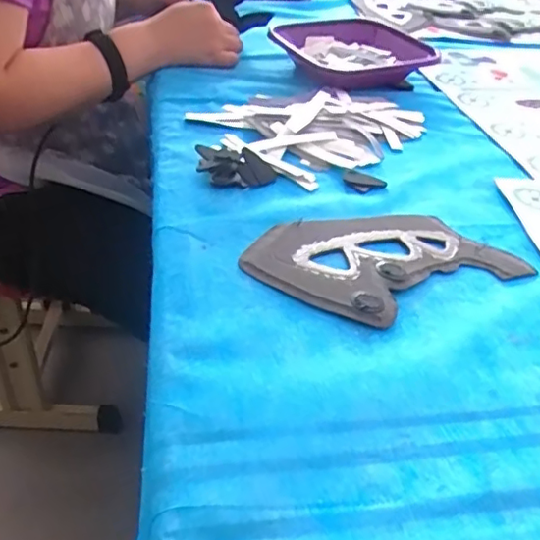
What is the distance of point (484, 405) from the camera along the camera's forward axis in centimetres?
36.6

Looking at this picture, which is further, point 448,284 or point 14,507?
point 14,507

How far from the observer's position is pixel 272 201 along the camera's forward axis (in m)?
0.523

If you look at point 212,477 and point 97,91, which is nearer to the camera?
point 212,477

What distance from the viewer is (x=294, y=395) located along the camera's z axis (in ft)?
1.173

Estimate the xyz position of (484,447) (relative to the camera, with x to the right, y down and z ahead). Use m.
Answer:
(0.124, 0.103, 0.343)

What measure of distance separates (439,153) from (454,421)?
351mm

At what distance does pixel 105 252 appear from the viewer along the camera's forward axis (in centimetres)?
85.6

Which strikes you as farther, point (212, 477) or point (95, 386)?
point (95, 386)

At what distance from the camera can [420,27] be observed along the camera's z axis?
3.144 ft

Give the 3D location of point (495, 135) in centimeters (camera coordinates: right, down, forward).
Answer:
(25.4, -15.1, 67.1)

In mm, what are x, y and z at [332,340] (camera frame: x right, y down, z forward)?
(42, 47, 398)

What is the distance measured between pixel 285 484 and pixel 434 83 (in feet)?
2.020

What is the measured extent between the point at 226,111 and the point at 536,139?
34.9 cm

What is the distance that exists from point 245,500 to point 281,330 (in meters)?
0.127

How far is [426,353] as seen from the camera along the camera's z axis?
0.392 m

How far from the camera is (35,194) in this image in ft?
2.591

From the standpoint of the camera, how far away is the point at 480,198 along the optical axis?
56.6cm

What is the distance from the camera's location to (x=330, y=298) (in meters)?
0.423

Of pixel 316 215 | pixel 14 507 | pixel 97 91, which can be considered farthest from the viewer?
pixel 14 507

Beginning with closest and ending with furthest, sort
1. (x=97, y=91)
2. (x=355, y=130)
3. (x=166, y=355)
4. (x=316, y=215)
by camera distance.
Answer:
(x=166, y=355), (x=316, y=215), (x=355, y=130), (x=97, y=91)

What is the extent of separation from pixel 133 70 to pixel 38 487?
0.846 metres

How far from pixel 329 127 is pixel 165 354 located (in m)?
0.338
